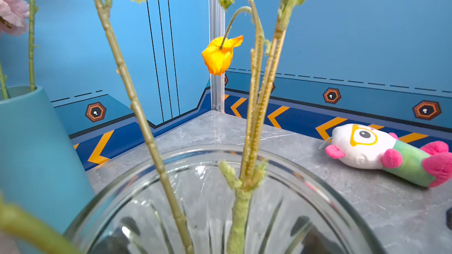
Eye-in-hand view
which way does the plush toy at pixel (365, 148) need to move to get to the blue cylindrical vase at pixel (16, 139)? left or right? -> Left.
Thinking about the blue cylindrical vase at pixel (16, 139), would the plush toy at pixel (365, 148) need to go farther away from the camera or closer to the camera to end up in the same spot? -> Closer.
